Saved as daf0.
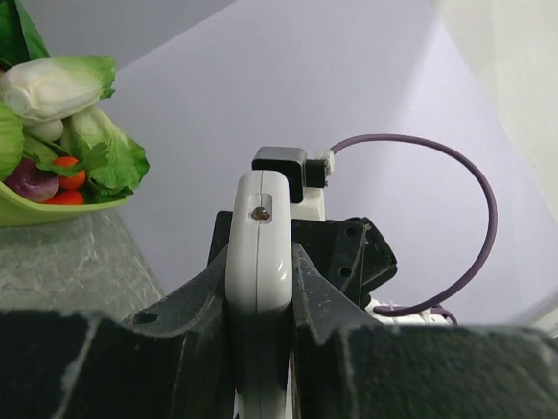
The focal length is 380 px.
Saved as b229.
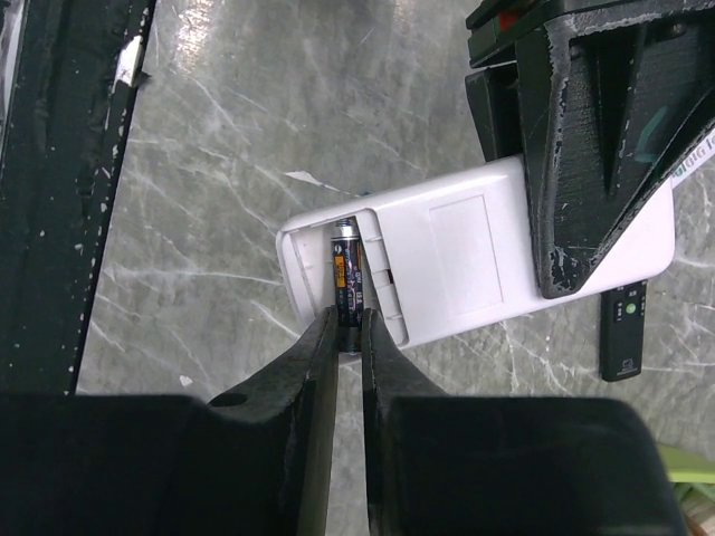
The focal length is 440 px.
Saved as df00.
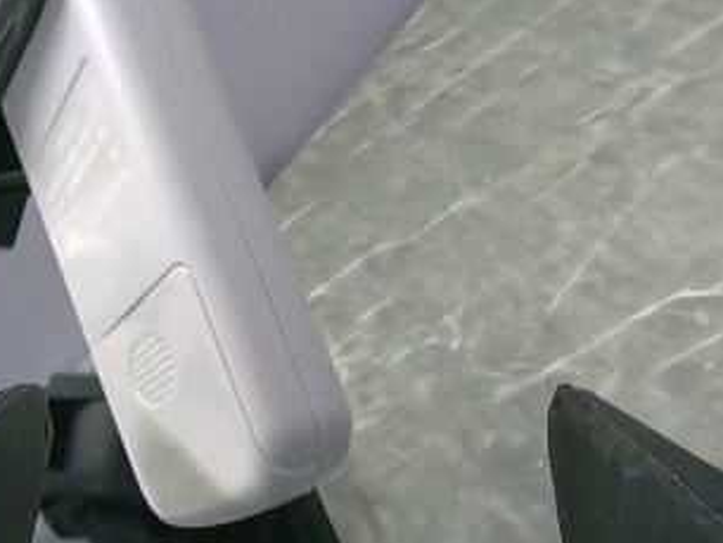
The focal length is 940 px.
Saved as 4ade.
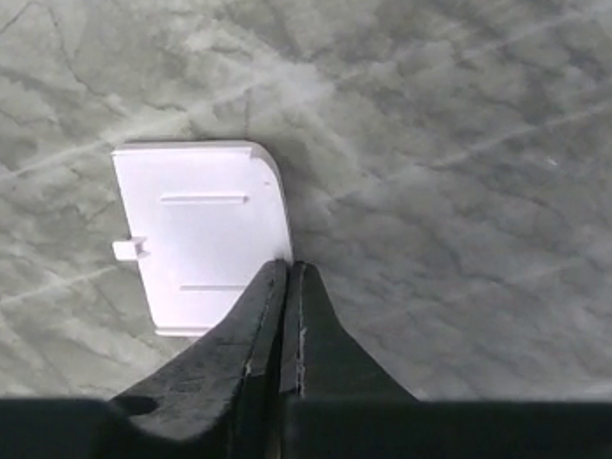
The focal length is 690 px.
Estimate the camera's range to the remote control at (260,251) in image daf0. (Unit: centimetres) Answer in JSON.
{"result_cm": 9.5}
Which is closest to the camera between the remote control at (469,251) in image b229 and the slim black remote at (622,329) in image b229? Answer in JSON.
{"result": "remote control"}
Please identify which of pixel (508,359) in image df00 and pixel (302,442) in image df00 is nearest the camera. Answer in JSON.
{"result": "pixel (302,442) in image df00"}
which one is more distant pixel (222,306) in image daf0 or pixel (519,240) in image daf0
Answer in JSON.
{"result": "pixel (519,240) in image daf0"}
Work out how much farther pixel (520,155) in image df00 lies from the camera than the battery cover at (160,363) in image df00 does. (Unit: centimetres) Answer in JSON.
{"result_cm": 40.5}
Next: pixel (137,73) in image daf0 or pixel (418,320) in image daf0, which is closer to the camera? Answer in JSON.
{"result": "pixel (418,320) in image daf0"}
